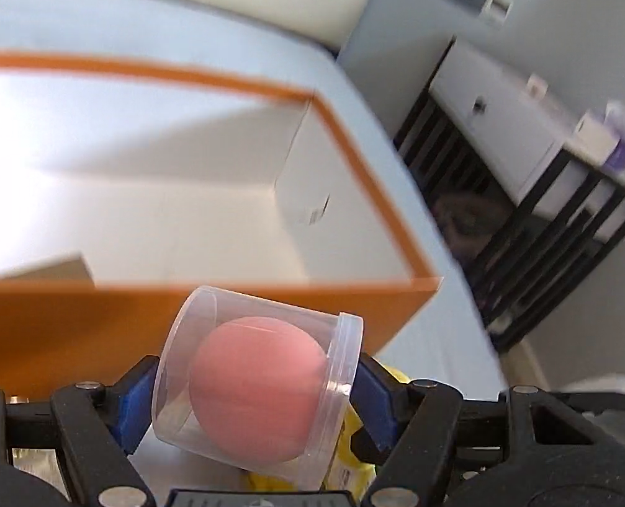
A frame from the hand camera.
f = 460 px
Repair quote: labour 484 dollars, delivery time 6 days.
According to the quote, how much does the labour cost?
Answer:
The labour costs 484 dollars.
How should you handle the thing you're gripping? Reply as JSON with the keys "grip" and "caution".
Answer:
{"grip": "gentle", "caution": "squeezing hard could crush the thin plastic, and tipping it could let the ball roll out"}
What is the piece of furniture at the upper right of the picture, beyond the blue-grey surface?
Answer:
A white-and-black nightstand
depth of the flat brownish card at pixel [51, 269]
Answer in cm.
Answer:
23.4
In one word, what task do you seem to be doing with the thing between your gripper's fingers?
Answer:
Moving
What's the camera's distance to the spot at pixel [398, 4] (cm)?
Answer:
95.6
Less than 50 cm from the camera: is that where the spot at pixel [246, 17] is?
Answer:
no
